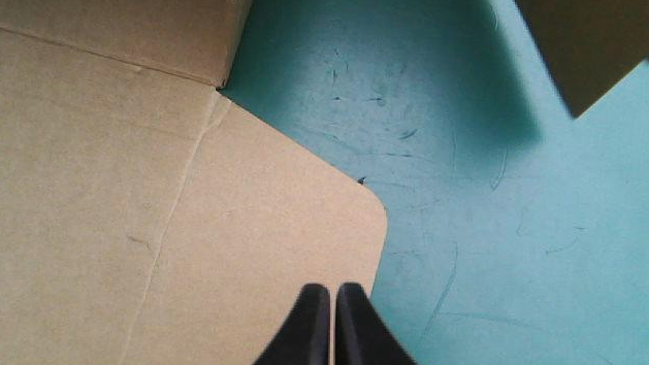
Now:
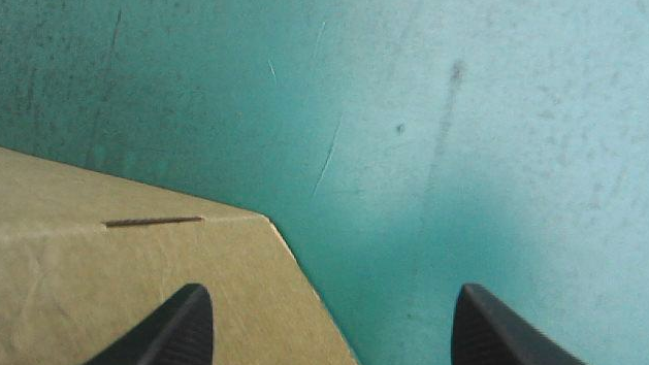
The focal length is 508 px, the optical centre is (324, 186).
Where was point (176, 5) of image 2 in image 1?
out of view
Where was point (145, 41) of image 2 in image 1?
out of view
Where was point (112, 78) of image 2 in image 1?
out of view
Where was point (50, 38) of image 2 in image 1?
out of view
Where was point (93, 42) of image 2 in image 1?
out of view
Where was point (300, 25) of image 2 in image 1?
out of view
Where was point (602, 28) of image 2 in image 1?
out of view
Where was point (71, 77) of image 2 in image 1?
out of view
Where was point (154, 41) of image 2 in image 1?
out of view
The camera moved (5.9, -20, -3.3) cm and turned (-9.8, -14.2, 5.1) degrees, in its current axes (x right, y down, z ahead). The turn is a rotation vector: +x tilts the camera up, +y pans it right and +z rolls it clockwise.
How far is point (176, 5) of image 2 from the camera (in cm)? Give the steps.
In image 1: out of view, so can't triangulate
Depth by eye: about 28.7 cm
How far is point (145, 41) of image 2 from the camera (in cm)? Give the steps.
In image 1: out of view, so can't triangulate
Depth by eye: about 29.2 cm
